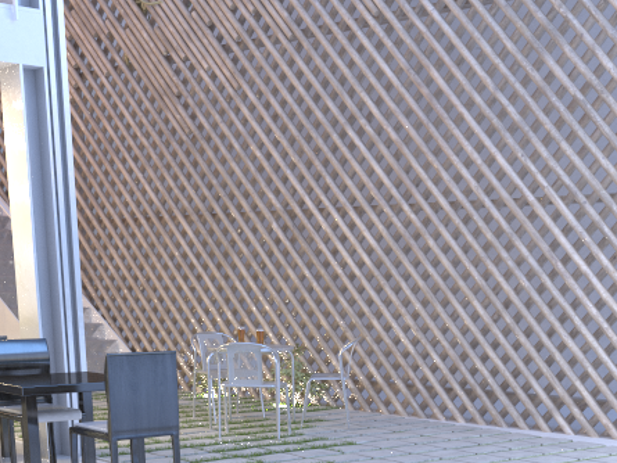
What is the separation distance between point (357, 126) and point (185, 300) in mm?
1675

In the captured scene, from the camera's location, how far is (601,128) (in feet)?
14.5

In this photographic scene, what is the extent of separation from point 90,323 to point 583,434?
321cm

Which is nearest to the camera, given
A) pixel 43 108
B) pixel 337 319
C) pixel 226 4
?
pixel 43 108

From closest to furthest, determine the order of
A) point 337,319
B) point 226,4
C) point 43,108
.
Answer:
point 43,108 → point 337,319 → point 226,4

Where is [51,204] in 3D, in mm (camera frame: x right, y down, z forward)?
(-820, -60, 3942)

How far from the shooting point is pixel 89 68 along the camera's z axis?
6.94m

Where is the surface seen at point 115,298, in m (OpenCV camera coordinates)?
(-1.10, 0.40, 6.81)

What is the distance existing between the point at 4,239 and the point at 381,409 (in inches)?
117

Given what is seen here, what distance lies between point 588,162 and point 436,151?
1.15 m

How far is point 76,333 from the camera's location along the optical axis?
3.97 meters

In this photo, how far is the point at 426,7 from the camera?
16.7ft

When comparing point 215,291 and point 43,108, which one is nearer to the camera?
point 43,108

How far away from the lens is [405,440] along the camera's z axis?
426 centimetres

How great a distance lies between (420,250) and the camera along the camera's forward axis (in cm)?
507

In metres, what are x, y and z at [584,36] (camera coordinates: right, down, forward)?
(1.02, -0.68, 4.51)

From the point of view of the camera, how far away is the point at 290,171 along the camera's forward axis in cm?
567

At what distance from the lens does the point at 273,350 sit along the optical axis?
169 inches

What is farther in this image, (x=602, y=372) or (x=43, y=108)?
(x=602, y=372)

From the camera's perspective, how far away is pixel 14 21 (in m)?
3.91

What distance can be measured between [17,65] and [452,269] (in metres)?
1.91

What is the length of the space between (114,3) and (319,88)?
1611mm

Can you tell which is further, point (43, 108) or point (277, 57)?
point (277, 57)
